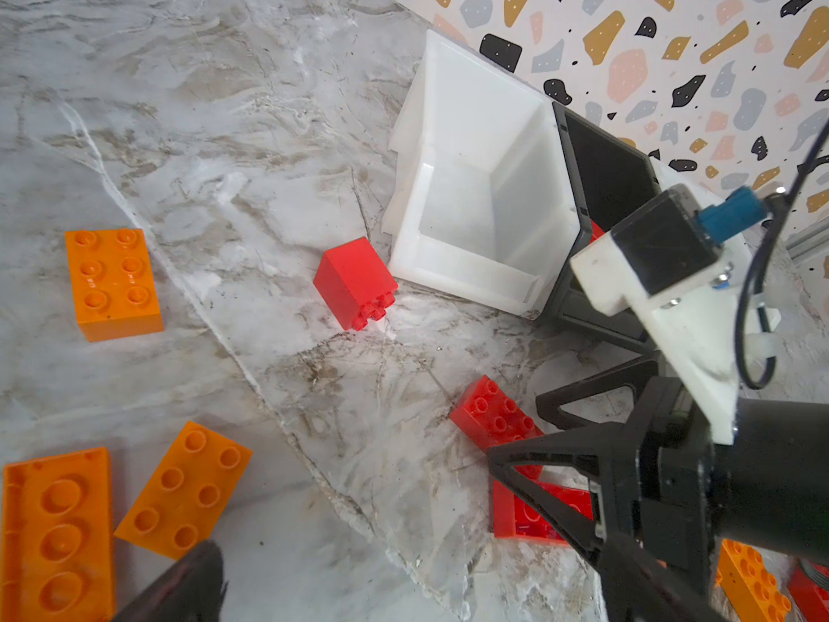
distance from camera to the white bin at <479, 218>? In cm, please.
34.8
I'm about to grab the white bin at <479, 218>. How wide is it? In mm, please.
164
